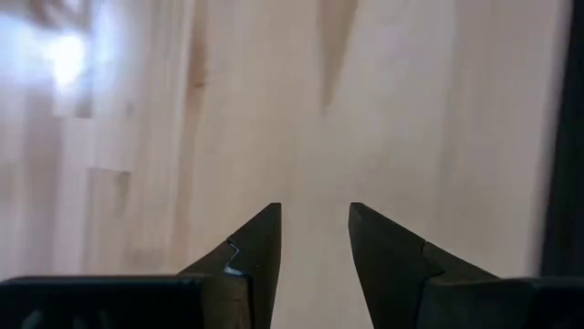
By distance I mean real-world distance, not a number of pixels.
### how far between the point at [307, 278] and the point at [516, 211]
roughly 12.4 cm

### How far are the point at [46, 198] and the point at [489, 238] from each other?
roughly 33.2 cm

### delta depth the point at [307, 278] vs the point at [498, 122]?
roughly 2.9 cm

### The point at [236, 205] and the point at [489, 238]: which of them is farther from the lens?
the point at [236, 205]

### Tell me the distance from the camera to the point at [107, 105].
roughly 23.3 cm

